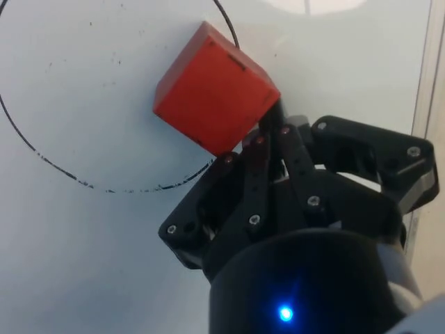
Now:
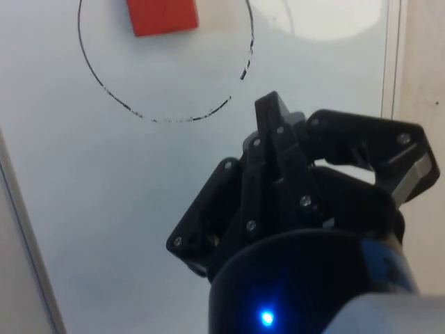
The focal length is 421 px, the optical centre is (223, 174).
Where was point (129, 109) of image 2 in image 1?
[75, 178]
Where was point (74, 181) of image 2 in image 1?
[6, 265]
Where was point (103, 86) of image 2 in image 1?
[36, 151]
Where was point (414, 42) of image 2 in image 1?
out of view
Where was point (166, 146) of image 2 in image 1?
[128, 220]
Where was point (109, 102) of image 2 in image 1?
[46, 171]
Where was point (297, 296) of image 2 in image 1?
on the gripper
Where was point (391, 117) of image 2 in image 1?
hidden
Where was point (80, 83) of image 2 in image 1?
[3, 149]
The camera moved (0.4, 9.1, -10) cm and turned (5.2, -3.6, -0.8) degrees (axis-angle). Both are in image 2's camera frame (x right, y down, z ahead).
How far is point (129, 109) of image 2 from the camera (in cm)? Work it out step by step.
Same point in image 1: (75, 178)
Lens distortion: small
Corrected for the turn = (75, 178) rotated by (-5.2, 3.6, 0.8) degrees = (103, 214)
Disparity in y = 214 - 109 = 105 px
Pixels from centre = 214 - 174 = 40 px
Depth = (focal length * move down - pixels from centre * move ahead) / disparity = (421 * 9.1 - 40 * (-10)) / 105 = (3831.1 - (-400)) / 105 = 4231.1 / 105 = 40.3 cm
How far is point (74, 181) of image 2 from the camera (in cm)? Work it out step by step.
Same point in image 1: (6, 265)
Lens distortion: small
Corrected for the turn = (6, 265) rotated by (-5.2, 3.6, 0.8) degrees = (32, 300)
Disparity in y = 300 - 181 = 119 px
Pixels from centre = 300 - 174 = 126 px
Depth = (focal length * move down - pixels from centre * move ahead) / disparity = (421 * 9.1 - 126 * (-10)) / 119 = (3831.1 - (-1260)) / 119 = 5091.1 / 119 = 42.8 cm
